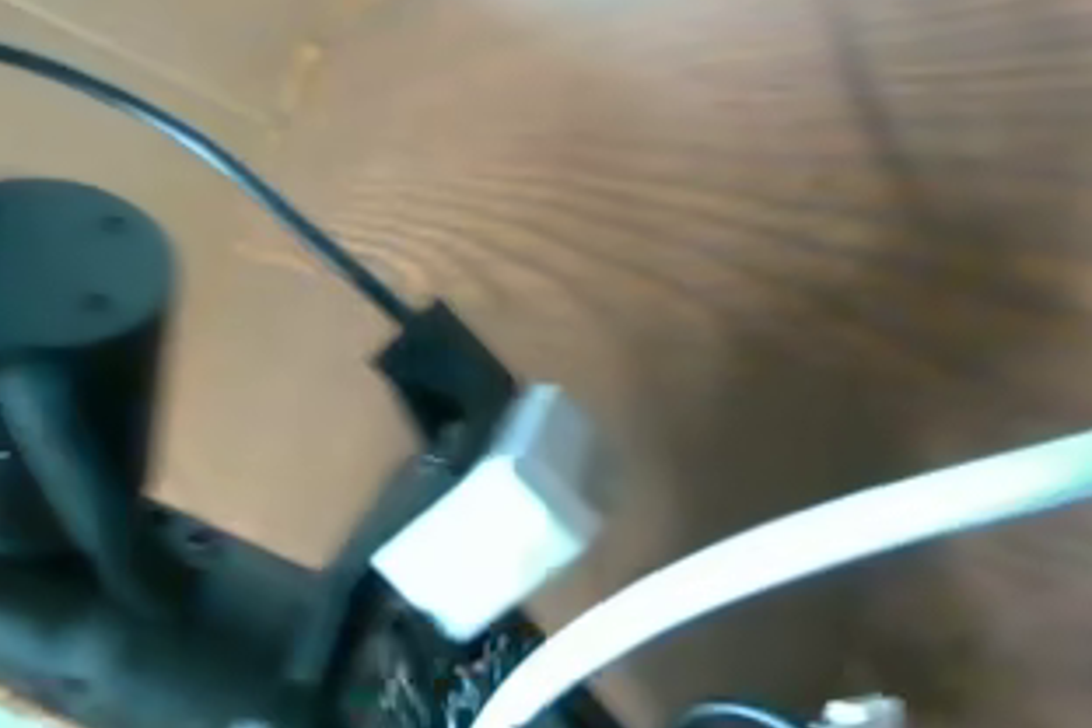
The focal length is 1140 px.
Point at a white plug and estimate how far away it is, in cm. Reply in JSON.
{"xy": [491, 544], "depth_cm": 21.4}
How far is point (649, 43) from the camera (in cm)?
47.6
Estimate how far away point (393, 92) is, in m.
0.778
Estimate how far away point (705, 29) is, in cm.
44.0
